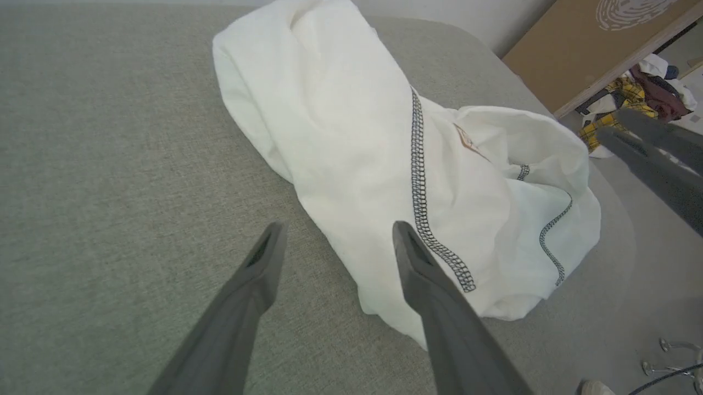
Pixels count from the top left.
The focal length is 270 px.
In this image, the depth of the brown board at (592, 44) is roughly 77.2 centimetres.
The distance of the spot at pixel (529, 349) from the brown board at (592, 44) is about 103.8 centimetres.
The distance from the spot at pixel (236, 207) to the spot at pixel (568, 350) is 27.2 centimetres.
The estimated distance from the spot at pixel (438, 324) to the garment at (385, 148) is 10.6 centimetres.
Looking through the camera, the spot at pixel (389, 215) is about 14.7 centimetres away.
